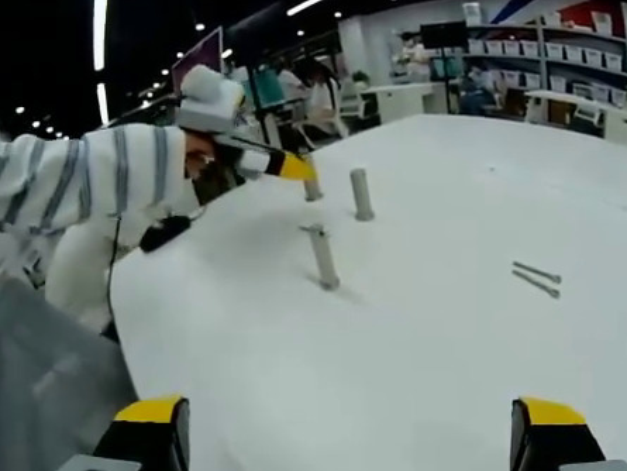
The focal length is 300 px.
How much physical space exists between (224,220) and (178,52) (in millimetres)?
5458

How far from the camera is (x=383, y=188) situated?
46.5 cm

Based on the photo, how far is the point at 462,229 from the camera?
314 millimetres

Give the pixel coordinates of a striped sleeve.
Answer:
[58,182]

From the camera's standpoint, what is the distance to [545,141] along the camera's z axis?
574mm

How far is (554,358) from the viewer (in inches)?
5.71

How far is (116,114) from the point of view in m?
4.233

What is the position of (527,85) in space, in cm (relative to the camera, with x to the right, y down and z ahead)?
(325.9, -253.7, 339.4)

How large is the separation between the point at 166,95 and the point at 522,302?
592.3 centimetres

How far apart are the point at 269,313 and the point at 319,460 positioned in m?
0.148

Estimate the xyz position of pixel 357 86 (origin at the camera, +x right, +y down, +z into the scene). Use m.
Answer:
(0.524, -1.966, 3.553)

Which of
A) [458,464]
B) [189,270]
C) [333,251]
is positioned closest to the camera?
[458,464]

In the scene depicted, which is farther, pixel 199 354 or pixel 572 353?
pixel 199 354

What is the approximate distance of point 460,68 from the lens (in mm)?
3310

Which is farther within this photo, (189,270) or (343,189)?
(343,189)

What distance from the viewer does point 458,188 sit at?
16.21 inches

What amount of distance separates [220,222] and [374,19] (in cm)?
596.2

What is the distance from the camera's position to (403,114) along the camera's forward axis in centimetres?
320.6
